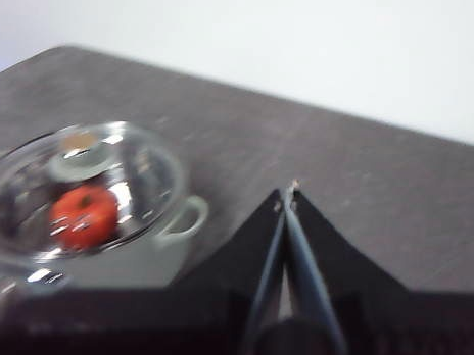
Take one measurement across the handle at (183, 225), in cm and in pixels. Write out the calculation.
Real size ≈ 7.2 cm
Edge pixels: (166, 245), (205, 200)
Apparent size = sqrt((205 - 166)^2 + (245 - 200)^2) = 60 px
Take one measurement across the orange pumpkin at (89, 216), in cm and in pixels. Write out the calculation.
Real size ≈ 7.8 cm
Edge pixels: (50, 216), (116, 216)
Apparent size = 116 - 50 = 66 px
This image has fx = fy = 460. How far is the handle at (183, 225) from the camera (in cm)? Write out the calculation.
Distance from the camera = focal length * real size / apparent size = 460 * 7.2 / 60 = 55.2 cm
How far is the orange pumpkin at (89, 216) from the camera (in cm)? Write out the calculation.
Distance from the camera = focal length * real size / apparent size = 460 * 7.8 / 66 = 54.4 cm
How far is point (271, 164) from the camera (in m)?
0.827
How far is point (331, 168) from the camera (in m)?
0.828
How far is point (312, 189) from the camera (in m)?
0.779
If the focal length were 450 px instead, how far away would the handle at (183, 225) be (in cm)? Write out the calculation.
Distance from the camera = focal length * real size / apparent size = 450 * 7.2 / 60 = 54.0 cm
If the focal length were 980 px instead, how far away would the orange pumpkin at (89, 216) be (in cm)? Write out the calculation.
Distance from the camera = focal length * real size / apparent size = 980 * 7.8 / 66 = 115.8 cm
